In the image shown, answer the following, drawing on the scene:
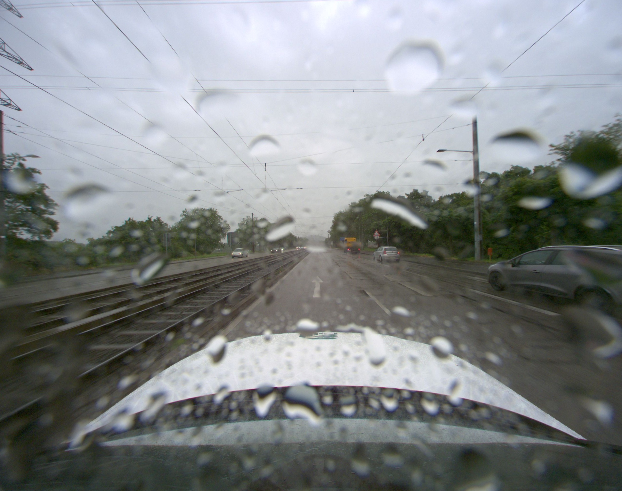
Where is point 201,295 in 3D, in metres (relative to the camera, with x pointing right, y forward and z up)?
(-4.01, 8.20, -1.78)

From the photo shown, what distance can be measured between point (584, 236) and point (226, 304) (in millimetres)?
17637

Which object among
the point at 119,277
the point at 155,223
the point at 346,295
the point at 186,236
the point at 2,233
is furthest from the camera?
the point at 186,236

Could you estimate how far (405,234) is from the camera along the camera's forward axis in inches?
1188

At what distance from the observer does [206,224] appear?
76838 millimetres

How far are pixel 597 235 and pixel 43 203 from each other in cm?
3564

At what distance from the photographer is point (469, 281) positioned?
352 inches

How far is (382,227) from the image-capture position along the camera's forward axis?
3992cm

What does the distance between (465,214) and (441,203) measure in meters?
27.5

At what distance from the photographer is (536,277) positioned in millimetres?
6214

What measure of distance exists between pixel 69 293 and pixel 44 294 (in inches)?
37.3

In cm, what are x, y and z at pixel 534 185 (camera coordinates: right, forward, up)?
(1060, 1126, 278)

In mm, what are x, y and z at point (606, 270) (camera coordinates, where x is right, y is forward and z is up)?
(5862, 4681, -529)

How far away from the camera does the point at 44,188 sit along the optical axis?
19.3 m

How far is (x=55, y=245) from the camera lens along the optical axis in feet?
67.6

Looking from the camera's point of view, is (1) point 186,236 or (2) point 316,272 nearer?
(2) point 316,272

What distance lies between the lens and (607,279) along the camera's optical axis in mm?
4674

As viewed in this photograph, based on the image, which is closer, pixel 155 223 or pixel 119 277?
pixel 119 277

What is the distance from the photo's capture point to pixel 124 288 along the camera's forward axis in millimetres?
9709

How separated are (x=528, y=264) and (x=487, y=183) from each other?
35.9 m

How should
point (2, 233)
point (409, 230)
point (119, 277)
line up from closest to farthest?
point (119, 277) → point (2, 233) → point (409, 230)

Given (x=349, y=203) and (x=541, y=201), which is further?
(x=349, y=203)

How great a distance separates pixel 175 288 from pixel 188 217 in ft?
245
